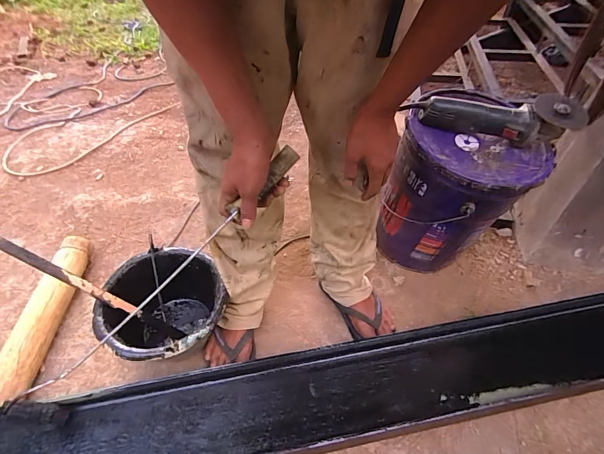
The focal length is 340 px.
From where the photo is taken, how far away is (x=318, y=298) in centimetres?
89.5

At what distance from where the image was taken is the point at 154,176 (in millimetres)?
1228

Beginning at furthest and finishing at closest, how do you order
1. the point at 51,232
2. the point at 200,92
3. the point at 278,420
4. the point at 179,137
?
the point at 179,137 > the point at 51,232 > the point at 278,420 > the point at 200,92

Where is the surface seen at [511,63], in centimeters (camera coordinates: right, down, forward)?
(110.4, -85.6, 181.1)

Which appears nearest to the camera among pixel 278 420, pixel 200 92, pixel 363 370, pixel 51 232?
pixel 200 92

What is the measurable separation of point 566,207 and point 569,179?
0.071 meters

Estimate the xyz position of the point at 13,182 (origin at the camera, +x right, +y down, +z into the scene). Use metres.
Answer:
(-1.002, -0.152, 1.184)

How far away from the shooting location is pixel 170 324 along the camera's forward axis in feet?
2.663

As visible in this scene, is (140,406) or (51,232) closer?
(140,406)

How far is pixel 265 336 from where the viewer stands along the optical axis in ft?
2.633

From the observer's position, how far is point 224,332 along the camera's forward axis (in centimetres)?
75.5

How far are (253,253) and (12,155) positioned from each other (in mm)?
1172

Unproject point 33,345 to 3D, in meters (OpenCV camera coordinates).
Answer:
(-0.567, 0.250, 0.716)

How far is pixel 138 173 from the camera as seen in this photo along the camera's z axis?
48.66 inches

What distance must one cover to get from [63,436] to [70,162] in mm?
1042

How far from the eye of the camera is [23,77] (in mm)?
1923

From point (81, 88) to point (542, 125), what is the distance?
2.054 m

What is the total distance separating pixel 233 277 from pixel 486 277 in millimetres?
674

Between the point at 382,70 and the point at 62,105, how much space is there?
1.761 meters

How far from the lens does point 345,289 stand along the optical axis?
788mm

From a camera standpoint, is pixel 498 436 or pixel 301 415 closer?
pixel 301 415

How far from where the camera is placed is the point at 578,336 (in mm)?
654

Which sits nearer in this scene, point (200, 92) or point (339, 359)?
point (200, 92)
